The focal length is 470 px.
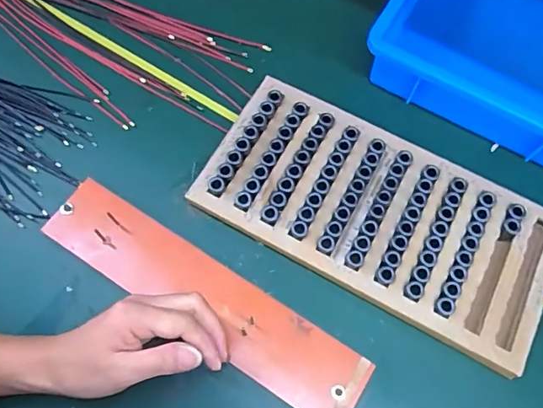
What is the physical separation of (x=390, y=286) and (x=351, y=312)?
0.048 m

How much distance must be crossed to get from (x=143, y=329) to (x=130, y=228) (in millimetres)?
136

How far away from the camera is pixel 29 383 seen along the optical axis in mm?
373

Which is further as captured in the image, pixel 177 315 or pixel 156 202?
pixel 156 202

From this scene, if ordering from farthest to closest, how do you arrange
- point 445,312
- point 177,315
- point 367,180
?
point 367,180 > point 445,312 > point 177,315

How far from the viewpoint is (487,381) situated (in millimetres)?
445

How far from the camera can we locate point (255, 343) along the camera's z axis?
43.9 cm

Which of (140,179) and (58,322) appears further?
(140,179)

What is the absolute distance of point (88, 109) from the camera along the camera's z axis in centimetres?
52.7

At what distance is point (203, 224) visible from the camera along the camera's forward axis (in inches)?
19.49

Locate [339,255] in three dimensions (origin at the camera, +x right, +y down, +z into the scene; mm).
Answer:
(67, 51, 462)

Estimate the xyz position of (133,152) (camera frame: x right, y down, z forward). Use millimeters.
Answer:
(-150, -56, 515)

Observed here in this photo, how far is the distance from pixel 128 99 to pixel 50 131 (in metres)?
0.090

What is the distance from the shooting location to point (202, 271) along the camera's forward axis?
1.531 ft

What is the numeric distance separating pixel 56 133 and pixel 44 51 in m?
0.107

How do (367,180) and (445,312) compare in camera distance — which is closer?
(445,312)

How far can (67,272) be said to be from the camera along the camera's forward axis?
1.512 ft

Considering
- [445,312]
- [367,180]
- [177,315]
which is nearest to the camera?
[177,315]

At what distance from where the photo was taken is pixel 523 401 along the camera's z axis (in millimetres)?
438

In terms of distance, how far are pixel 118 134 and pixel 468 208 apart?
381 mm

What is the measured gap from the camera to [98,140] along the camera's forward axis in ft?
1.699

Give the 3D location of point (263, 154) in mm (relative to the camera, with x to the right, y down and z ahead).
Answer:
(-8, -51, 491)

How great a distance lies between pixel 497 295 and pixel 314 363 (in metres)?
0.189
